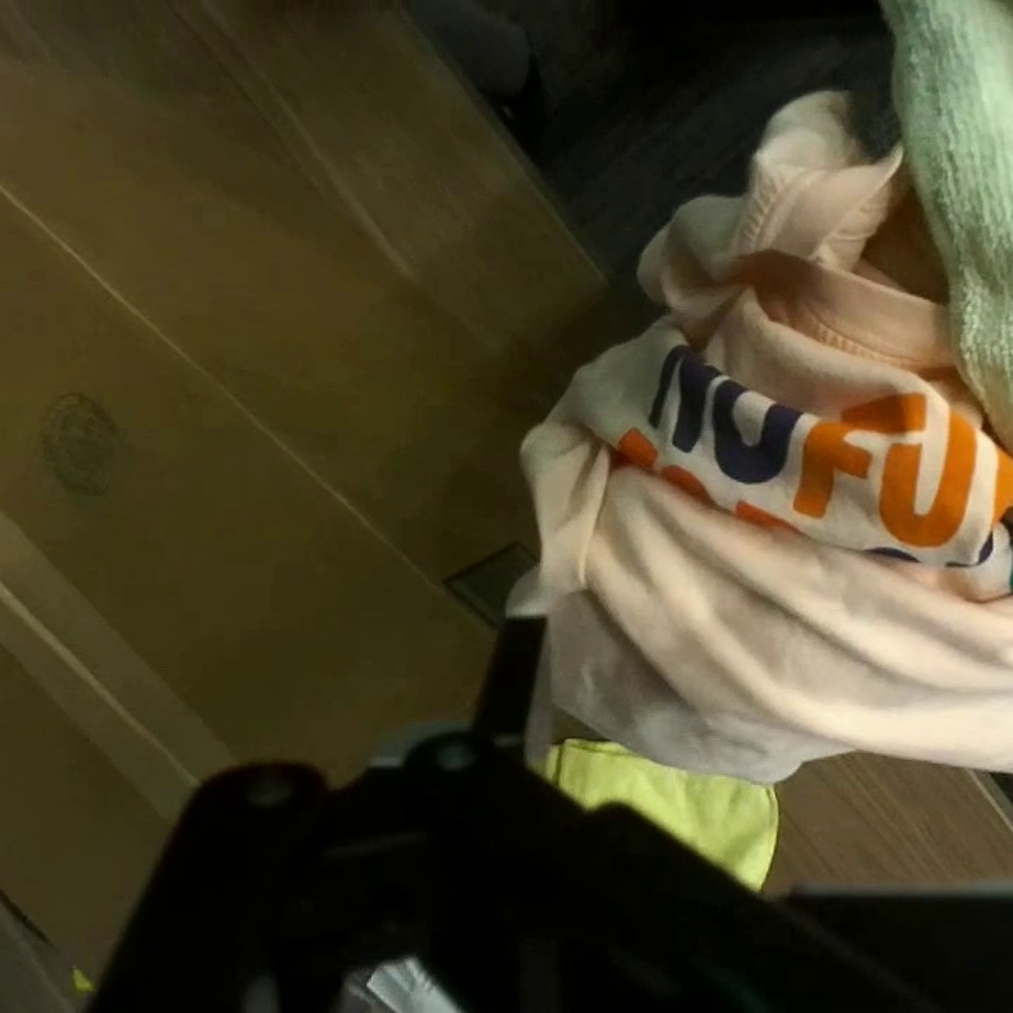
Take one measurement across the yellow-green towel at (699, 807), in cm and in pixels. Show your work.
Real size ≈ 16.2 cm
Endpoints: (567, 741), (775, 845)
Size in the image = √((775 − 567)² + (845 − 741)²) = 233 px
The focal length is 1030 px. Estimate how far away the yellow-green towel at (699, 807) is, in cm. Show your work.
Depth = focal length × real size ÷ size in the image = 1030 × 16.2 ÷ 233 = 71.6 cm
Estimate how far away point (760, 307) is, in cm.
28.5
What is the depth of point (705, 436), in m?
0.286
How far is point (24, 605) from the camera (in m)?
0.541
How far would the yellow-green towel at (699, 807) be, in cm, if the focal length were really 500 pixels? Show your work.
Depth = focal length × real size ÷ size in the image = 500 × 16.2 ÷ 233 = 34.8 cm
